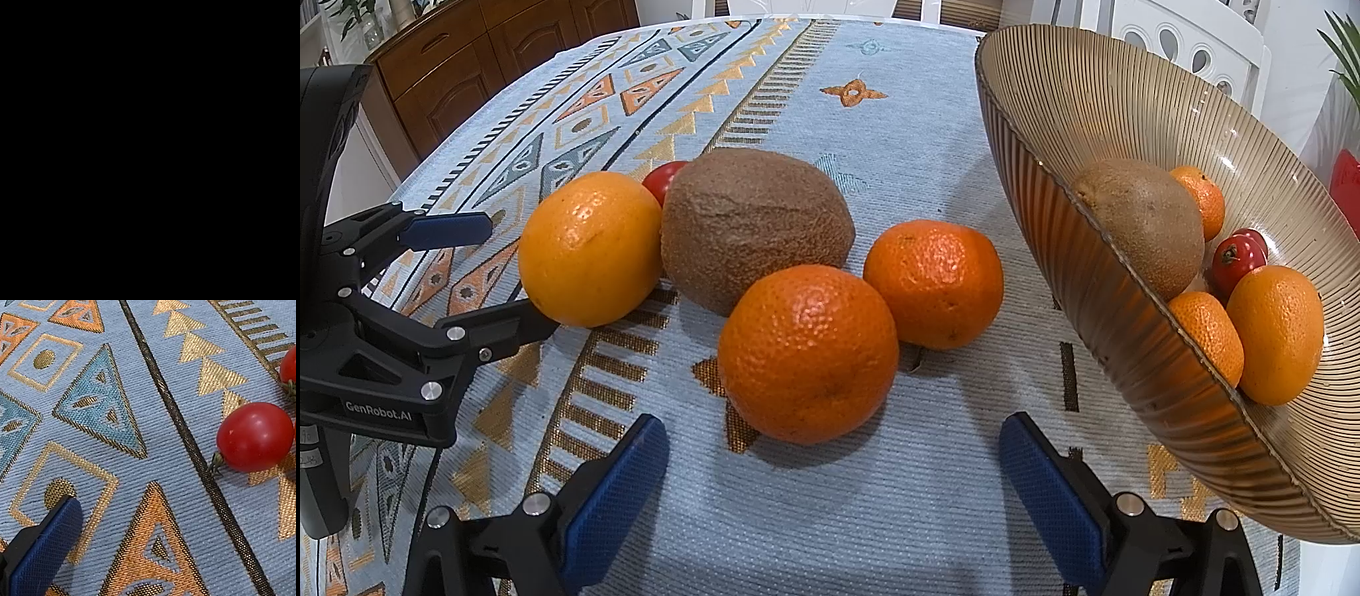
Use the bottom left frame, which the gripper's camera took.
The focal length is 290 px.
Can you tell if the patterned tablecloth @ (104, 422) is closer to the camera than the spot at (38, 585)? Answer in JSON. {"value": false}
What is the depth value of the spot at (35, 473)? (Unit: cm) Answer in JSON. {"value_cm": 13.8}
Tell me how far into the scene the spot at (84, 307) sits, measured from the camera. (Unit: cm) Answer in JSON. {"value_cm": 20.8}
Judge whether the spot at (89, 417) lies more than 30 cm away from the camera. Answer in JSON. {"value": false}
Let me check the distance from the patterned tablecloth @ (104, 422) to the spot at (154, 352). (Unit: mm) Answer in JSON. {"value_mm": 55}
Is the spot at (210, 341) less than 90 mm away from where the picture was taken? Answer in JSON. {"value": false}
